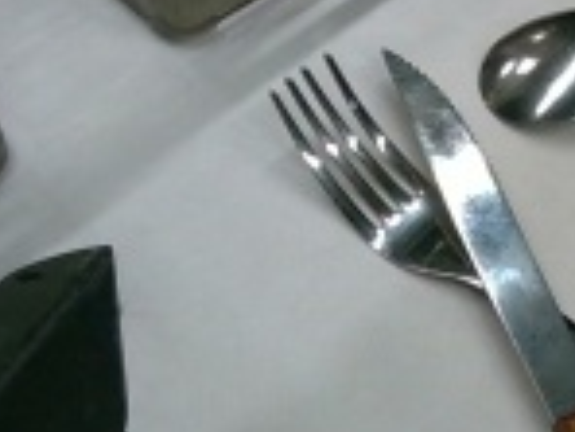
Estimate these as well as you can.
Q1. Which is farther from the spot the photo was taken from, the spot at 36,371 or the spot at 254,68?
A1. The spot at 254,68

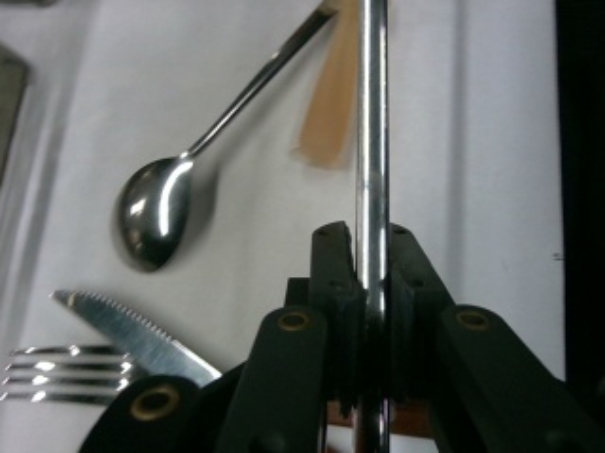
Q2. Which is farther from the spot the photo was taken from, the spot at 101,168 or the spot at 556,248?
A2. The spot at 101,168

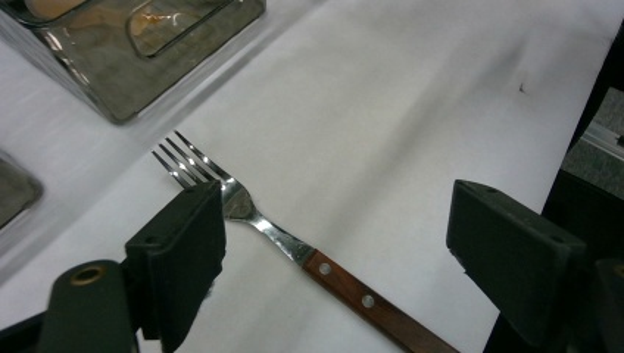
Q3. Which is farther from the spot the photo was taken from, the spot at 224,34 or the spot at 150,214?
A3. The spot at 224,34

